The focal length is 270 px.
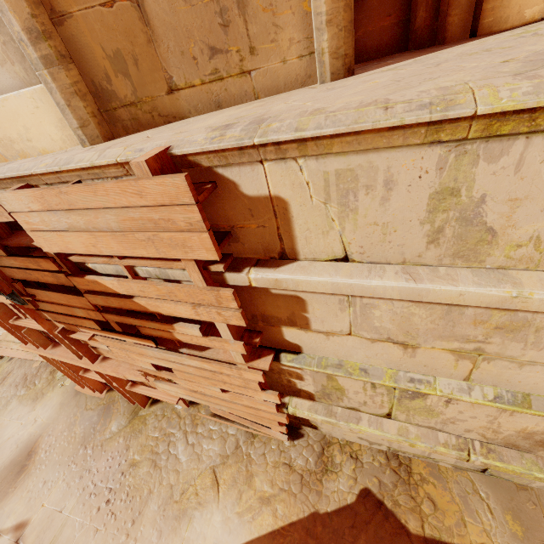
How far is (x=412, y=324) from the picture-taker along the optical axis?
207 cm

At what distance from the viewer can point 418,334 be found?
212 cm

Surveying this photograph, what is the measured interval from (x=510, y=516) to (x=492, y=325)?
2685 mm

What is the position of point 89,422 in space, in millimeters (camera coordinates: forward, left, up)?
(5582, 3742, -3079)

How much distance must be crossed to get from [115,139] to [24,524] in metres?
6.19

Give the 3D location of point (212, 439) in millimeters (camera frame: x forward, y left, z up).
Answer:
(4512, 994, -2770)

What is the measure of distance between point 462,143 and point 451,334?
54.4 inches

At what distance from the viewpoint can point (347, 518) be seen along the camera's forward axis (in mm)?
3283

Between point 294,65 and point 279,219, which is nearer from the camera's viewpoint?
point 279,219

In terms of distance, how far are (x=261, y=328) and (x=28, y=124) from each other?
3227 mm

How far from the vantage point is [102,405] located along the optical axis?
574 centimetres

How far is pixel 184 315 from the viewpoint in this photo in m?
2.53

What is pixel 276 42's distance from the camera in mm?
2492

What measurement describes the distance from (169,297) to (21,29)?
246cm

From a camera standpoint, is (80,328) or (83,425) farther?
(83,425)

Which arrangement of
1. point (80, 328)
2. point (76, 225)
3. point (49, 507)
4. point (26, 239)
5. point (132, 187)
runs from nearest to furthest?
point (132, 187) → point (76, 225) → point (26, 239) → point (80, 328) → point (49, 507)

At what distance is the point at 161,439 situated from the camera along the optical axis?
4.84 metres

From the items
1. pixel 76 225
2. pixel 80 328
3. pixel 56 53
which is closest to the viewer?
pixel 76 225

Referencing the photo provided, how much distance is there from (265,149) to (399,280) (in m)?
1.11

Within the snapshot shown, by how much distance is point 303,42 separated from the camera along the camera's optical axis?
251 cm

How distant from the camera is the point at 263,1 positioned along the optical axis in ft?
7.59

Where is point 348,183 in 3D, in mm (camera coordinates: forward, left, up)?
(1516, -429, 495)

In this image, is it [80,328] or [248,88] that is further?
[80,328]
